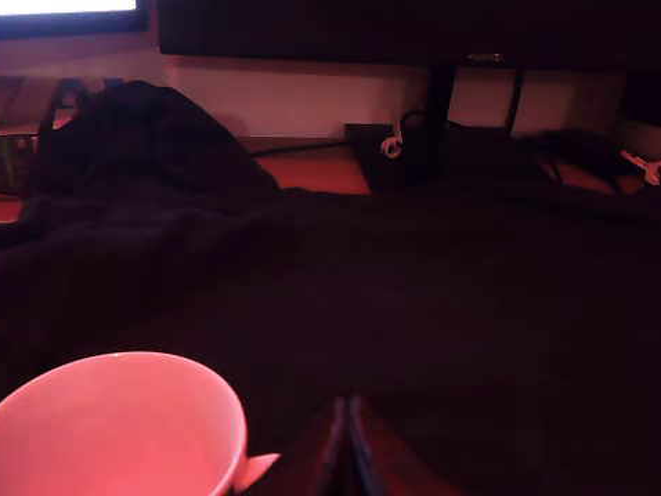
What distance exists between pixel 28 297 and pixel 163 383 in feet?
0.479

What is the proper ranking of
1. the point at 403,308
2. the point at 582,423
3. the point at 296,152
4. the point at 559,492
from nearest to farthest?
the point at 559,492 < the point at 582,423 < the point at 403,308 < the point at 296,152

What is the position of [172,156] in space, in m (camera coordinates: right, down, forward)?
(-0.125, -0.072, 0.494)

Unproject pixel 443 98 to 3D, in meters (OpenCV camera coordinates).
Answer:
(0.116, -0.153, 0.654)

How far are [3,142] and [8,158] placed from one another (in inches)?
0.48

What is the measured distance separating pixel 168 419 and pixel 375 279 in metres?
0.221

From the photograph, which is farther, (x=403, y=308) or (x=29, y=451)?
(x=403, y=308)

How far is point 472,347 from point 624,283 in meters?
0.141

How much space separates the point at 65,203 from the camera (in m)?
0.391

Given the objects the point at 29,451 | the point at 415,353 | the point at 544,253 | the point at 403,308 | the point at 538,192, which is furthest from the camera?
the point at 538,192

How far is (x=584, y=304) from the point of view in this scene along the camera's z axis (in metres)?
0.413

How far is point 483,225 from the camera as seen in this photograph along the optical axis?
488 mm

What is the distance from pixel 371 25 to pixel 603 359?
32.2 centimetres

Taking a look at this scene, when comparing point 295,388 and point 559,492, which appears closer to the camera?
point 559,492

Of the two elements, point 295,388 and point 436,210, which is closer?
point 295,388

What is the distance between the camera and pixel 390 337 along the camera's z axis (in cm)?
37.0

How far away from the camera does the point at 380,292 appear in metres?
0.411

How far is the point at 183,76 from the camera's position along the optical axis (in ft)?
2.088

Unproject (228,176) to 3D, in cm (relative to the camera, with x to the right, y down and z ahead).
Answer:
(-8.2, -5.8, 50.6)

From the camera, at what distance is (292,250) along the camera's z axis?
0.443m

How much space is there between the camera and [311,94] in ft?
2.196

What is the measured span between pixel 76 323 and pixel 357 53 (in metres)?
0.331

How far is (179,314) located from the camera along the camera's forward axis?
0.367 m
